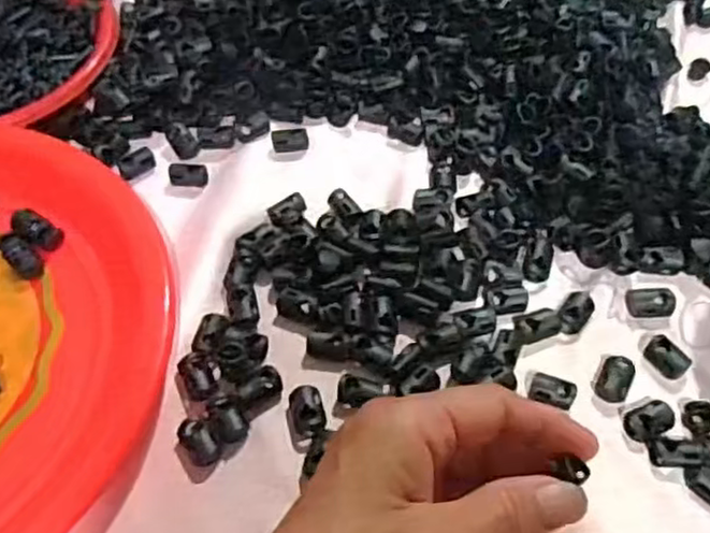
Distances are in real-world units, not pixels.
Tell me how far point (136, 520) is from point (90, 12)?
30.3 cm

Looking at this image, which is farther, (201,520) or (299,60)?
(299,60)

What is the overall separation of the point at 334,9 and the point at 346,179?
0.352ft

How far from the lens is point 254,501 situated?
30.5 centimetres

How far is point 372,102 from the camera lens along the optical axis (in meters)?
0.421

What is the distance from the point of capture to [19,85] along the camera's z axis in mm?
412

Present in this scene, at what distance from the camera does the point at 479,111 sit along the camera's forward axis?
1.367 feet

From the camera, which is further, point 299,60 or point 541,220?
point 299,60

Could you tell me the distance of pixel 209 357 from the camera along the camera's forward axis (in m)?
0.334

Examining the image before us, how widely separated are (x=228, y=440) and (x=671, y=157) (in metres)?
0.260

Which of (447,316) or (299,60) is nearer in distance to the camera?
(447,316)

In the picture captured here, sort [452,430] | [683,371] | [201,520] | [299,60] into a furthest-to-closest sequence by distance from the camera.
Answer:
1. [299,60]
2. [683,371]
3. [201,520]
4. [452,430]

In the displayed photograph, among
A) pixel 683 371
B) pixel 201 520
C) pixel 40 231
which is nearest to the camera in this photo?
pixel 201 520

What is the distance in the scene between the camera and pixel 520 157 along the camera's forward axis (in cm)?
38.3

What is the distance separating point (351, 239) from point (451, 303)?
59 millimetres

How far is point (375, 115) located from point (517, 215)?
0.341ft

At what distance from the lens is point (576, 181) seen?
0.367m

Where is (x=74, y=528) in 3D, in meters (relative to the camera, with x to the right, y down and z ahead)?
(-0.110, 0.103, 0.290)

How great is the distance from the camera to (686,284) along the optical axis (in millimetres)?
362

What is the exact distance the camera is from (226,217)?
0.383 meters

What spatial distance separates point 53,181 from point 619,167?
0.289 metres

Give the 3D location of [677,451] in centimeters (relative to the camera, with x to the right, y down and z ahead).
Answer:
(13.4, 7.7, 30.3)

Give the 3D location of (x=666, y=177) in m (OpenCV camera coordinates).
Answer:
(0.156, -0.044, 0.364)
